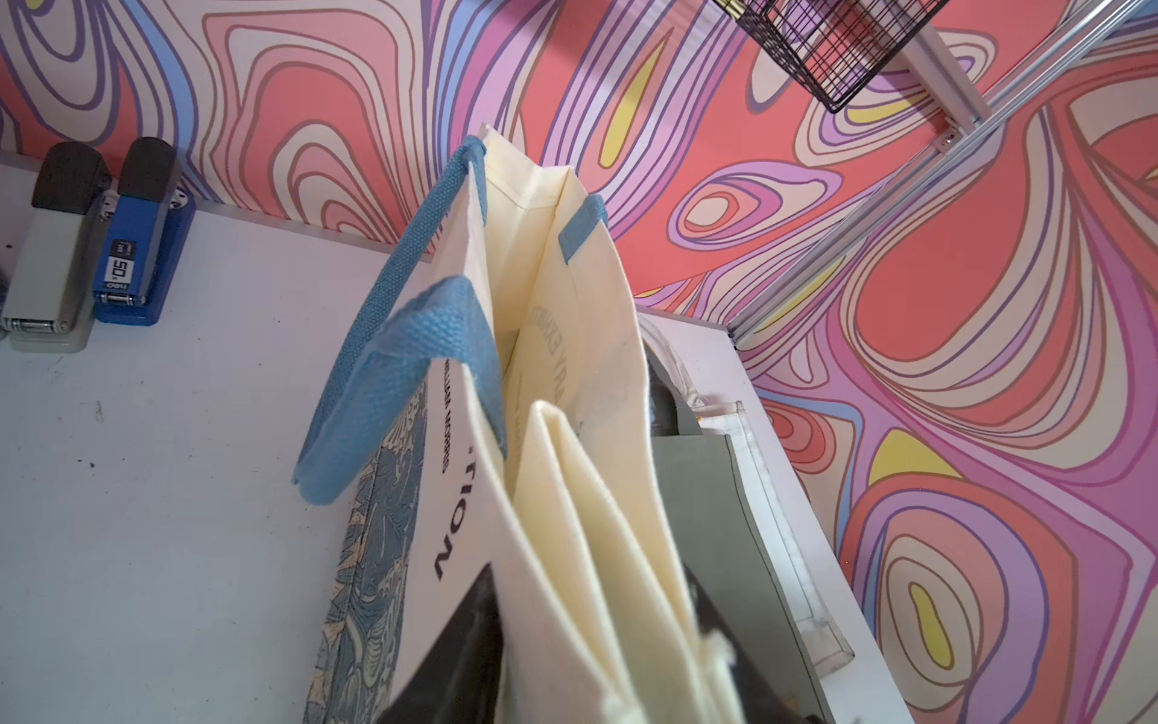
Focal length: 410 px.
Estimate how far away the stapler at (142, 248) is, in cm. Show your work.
Real size ≈ 15.4 cm
Edges: (123, 324), (170, 145)
Size in the image = √((170 − 123)² + (324 − 145)²) = 185 px
Depth = focal length × real size ÷ size in the image = 410 × 15.4 ÷ 185 = 34.1 cm
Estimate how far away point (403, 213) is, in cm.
49.9
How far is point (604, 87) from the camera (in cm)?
45.1
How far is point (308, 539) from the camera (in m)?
0.307
